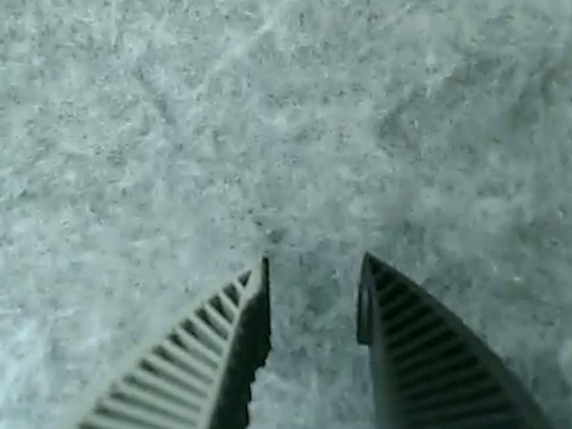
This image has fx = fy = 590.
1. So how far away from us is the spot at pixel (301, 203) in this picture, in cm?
I'd say 15.5 centimeters.
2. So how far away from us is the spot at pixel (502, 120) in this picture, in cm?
I'd say 14.9 centimeters.
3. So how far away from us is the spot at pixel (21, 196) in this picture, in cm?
I'd say 16.8 centimeters.
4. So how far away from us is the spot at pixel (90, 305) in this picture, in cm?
I'd say 15.9 centimeters.
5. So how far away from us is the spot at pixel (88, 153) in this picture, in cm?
I'd say 16.7 centimeters.
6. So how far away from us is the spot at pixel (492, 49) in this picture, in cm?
I'd say 15.3 centimeters.
